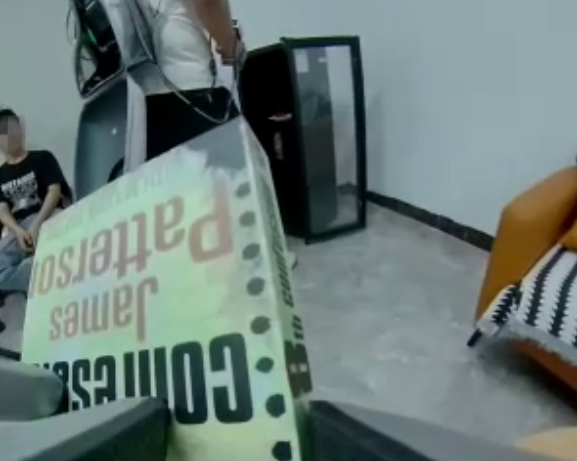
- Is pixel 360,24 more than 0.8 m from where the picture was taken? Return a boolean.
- true
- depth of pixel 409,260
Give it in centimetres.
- 140.3 cm
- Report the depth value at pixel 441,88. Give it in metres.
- 1.327 m
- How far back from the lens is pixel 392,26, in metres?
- 1.396 m
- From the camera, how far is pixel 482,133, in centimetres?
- 123.5 cm
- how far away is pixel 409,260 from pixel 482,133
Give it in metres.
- 0.663 m
